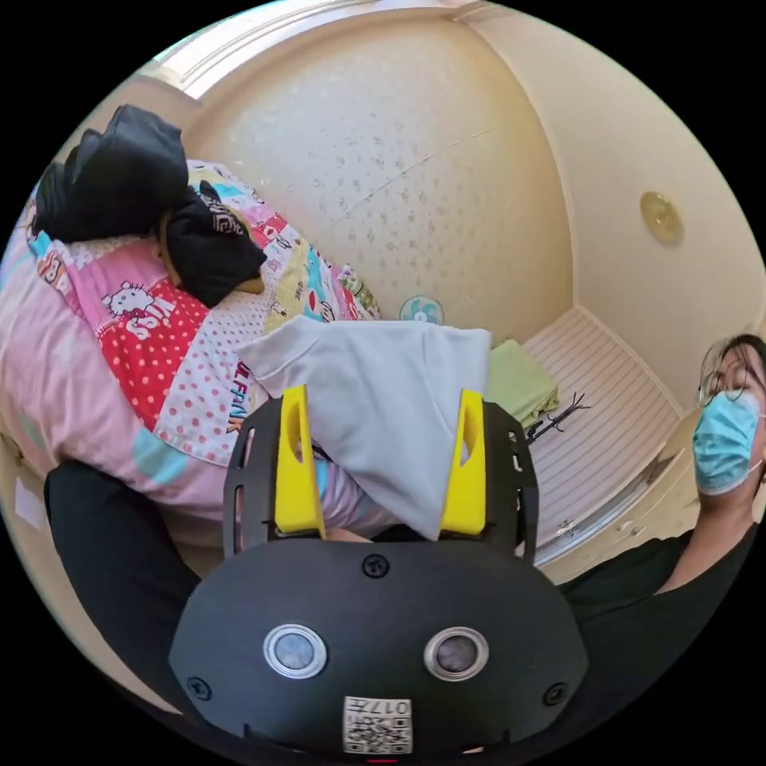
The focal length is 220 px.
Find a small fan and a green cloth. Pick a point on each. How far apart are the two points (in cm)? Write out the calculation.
Small fan: pixel (419, 309), depth ≈ 178.2 cm
Green cloth: pixel (519, 384), depth ≈ 228.5 cm
Difference in the image plane ≈ 136.3 cm
Depth difference = 228.5 - 178.2 = 50.3 cm
Distance = √(difference in the image plane² + depth difference²) = √(136.3² + 50.3²) = 145.3 cm
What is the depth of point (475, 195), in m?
1.308
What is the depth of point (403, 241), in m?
1.525
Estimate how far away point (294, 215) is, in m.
1.189
